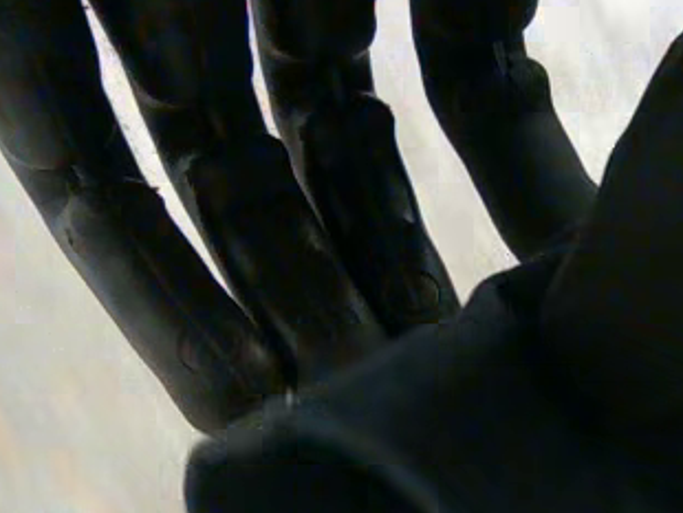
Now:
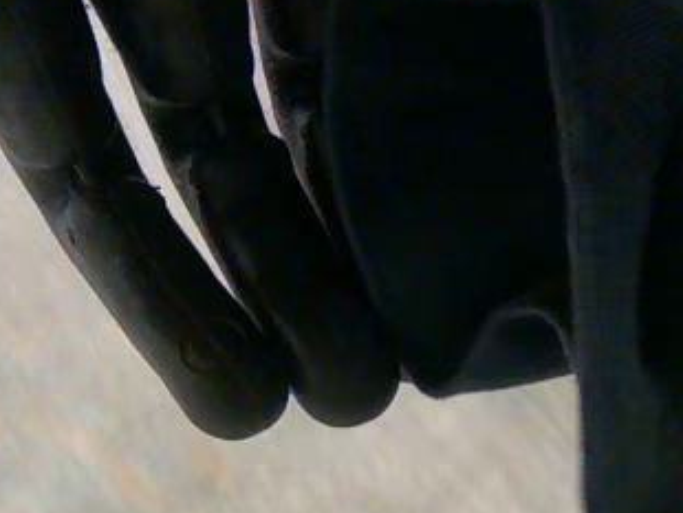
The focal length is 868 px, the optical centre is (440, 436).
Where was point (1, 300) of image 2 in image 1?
[67, 349]
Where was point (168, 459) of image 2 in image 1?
out of view
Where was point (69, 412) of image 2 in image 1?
[92, 478]
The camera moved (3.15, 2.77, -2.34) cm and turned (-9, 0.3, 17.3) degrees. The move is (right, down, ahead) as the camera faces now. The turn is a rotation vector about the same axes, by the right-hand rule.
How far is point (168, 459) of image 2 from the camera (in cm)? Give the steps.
Match in image 1: out of view, so can't triangulate
Depth by eye ≈ 71.5 cm
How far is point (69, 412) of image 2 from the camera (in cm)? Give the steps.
Match in image 1: (92, 478)
Lens distortion: small
Corrected for the turn = (92, 478) rotated by (9, -0.3, -17.3) degrees = (96, 446)
Disparity in y = 446 − 412 = 34 px
Pixels from centre = 446 − 436 = 10 px
Depth = (focal length × move down − pixels from centre × move ahead) / disparity = (868 × 2.77 − 10 × (-2.34)) / 34 = (2404.36 − (-23.4)) / 34 = 2427.76 / 34 = 71.4 cm
